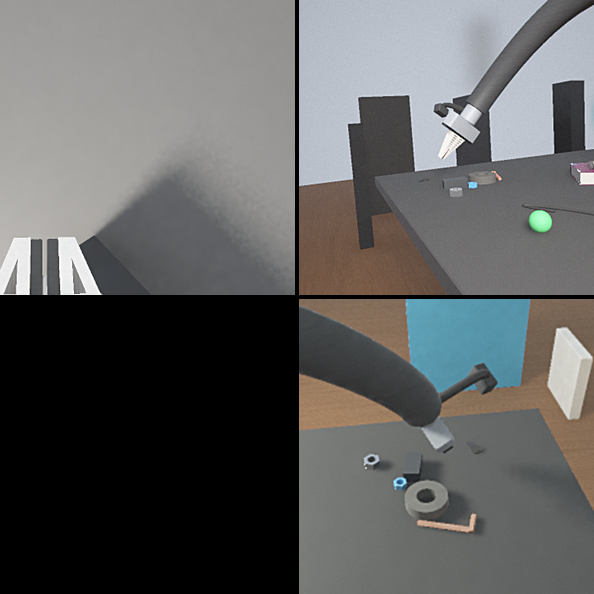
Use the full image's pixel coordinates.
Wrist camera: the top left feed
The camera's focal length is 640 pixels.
Input: need distance pixel (23, 124) to pixel (69, 17)
Answer in inches.
Output: 1.5 inches
Input: Pixel (265, 63) and pixel (182, 23): distance, in inches?
Output: 1.0 inches
Input: what is distance between pixel (234, 281) and pixel (37, 46)
Answer in inches.
Output: 3.5 inches
